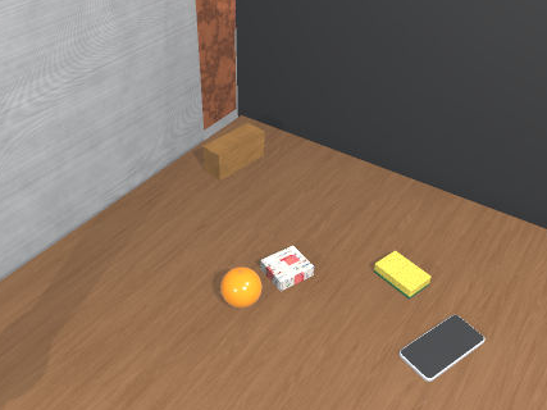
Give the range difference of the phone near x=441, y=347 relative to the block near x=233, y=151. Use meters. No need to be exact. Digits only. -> -0.38
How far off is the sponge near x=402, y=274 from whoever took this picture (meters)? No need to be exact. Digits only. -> 1.16
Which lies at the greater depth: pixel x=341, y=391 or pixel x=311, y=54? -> pixel x=311, y=54
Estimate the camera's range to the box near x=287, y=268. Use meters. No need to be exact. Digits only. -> 1.17
